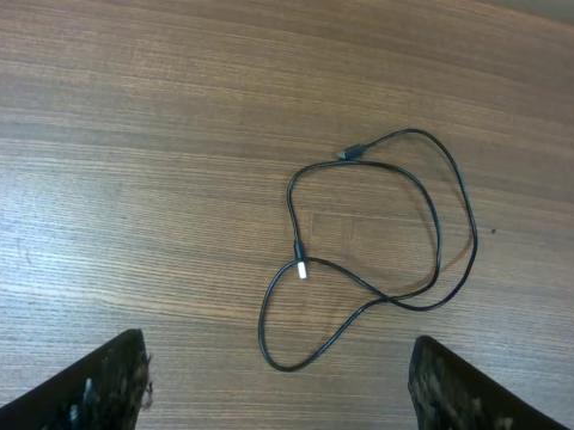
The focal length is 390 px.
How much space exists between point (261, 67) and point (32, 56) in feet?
0.65

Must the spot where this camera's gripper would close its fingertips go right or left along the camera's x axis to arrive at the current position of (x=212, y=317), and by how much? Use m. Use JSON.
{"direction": "left", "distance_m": 0.058}

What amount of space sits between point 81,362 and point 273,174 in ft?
0.93

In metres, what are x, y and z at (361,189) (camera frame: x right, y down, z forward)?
(0.069, -0.024, 0.360)

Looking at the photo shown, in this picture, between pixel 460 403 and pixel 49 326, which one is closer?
pixel 460 403

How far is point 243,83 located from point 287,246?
0.16 meters

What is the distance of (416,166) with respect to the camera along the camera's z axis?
0.38 metres

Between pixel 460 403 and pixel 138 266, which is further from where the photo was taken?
pixel 138 266

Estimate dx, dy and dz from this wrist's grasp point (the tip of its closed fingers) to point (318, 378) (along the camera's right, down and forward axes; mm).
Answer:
(27, 98, 217)

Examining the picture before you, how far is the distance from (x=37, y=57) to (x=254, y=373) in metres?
0.32

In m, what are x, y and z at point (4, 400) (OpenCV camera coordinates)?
(-0.198, 0.130, 0.267)

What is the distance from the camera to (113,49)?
0.35m

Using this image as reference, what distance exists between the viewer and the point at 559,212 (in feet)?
1.30

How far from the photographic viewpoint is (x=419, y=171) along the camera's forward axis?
37.7 centimetres

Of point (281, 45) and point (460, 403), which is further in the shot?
point (281, 45)

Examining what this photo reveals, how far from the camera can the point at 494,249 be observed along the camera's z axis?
37.2 centimetres

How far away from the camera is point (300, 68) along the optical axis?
37.9 centimetres

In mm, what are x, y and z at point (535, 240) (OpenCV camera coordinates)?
(246, 25, 384)

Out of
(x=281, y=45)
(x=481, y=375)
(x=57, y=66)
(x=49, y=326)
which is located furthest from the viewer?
(x=281, y=45)

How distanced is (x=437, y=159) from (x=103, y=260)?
317 millimetres

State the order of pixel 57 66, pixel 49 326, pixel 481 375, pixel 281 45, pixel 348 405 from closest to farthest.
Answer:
pixel 481 375 → pixel 49 326 → pixel 348 405 → pixel 57 66 → pixel 281 45

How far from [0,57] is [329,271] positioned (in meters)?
0.34

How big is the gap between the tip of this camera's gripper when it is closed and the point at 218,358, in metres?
0.23

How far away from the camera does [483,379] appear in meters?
0.07

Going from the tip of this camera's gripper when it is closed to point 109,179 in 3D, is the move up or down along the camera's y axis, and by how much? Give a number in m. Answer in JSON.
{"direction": "up", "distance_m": 0.063}

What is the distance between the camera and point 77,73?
334 millimetres

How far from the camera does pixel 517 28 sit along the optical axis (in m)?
0.45
